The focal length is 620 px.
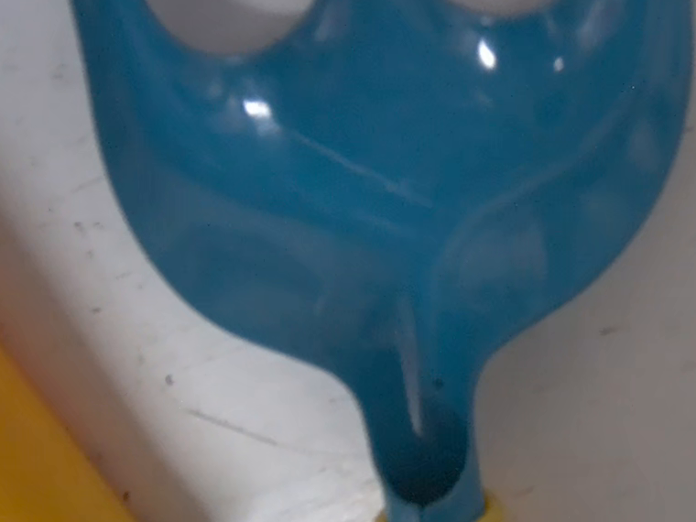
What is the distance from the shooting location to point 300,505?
3.72 inches

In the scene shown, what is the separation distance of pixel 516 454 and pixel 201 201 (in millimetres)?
52

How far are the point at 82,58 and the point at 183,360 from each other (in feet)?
0.125

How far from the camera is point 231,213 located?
0.085 metres

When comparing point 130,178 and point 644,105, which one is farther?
point 130,178

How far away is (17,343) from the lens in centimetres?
10.3

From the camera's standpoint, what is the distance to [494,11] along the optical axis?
0.252 feet

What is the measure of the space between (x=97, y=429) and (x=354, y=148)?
2.24 inches

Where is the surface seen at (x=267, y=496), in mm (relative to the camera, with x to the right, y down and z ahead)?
(-12, 33, 96)

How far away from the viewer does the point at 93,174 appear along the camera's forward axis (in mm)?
96

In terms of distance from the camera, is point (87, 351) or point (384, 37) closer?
point (384, 37)

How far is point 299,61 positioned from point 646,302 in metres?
0.051

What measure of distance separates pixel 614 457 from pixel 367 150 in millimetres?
50

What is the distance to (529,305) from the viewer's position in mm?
75

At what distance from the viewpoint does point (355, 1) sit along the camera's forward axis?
3.10 inches

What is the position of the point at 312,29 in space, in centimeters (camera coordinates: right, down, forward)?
(-0.3, -2.5, 8.1)

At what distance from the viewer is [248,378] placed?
0.094 meters

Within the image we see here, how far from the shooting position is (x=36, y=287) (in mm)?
101

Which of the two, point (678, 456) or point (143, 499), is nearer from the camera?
point (678, 456)

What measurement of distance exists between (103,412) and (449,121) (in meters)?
0.065

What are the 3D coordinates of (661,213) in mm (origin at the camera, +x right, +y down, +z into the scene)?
(39, -6, 73)
